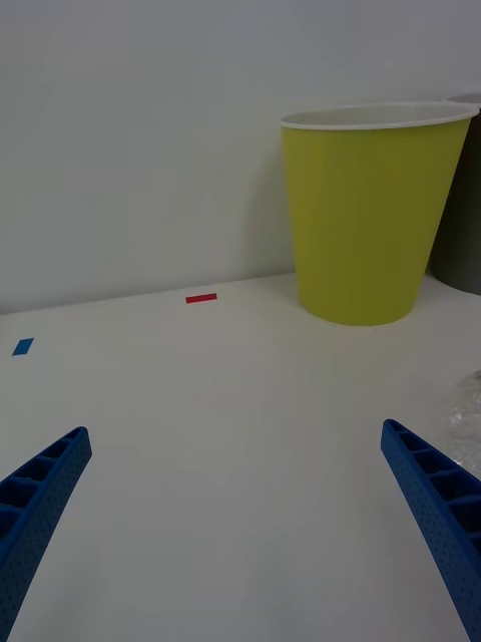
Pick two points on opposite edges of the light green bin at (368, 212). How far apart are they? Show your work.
Actual span ≈ 27.8 cm
Edge pixels: (377, 105), (398, 319)
Span in the image = sqrt((398 - 377)^2 + (319 - 105)^2) = 215 px
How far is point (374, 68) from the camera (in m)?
0.50
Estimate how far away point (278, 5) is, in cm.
45.5
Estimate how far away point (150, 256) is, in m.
0.59
